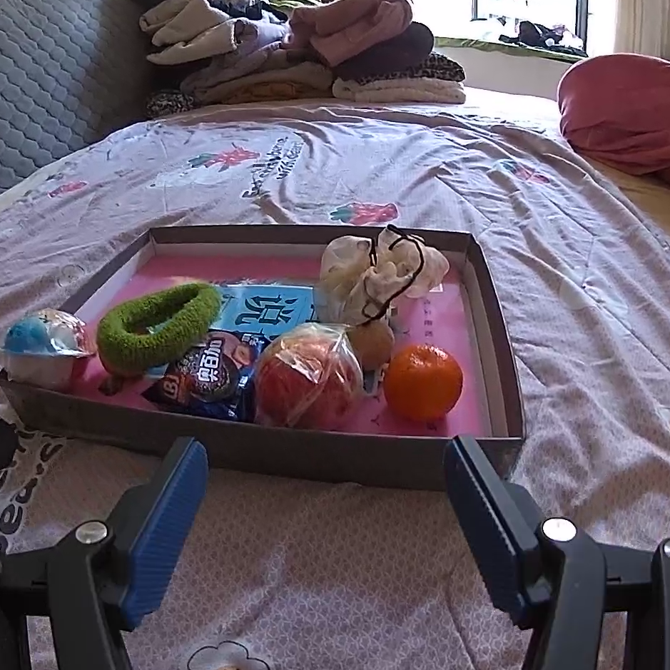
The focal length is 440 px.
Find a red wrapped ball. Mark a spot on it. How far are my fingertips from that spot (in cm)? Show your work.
Where the fingertips would meet: pixel (332, 450), depth ~ 12.9 cm
Red wrapped ball: pixel (307, 383), depth ~ 17.6 cm
Ahead = object depth - fingertip depth = 17.6 - 12.9 = 4.7 cm
Right of the fingertips ~ -1.0 cm
Down from the fingertips ~ -1.5 cm
Straight-line distance = sqrt(ahead**2 + right**2 + down**2) = sqrt(4.7**2 + (-1.0)**2 + (-1.5)**2) = 5.0 cm
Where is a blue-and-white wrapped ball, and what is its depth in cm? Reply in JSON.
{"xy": [46, 341], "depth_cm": 21.5}
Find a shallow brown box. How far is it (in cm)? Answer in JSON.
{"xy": [304, 451], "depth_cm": 19.0}
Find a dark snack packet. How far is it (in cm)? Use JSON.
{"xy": [211, 377], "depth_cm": 21.9}
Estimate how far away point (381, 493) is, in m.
0.194
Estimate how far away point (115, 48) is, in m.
1.012
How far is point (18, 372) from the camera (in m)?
0.207
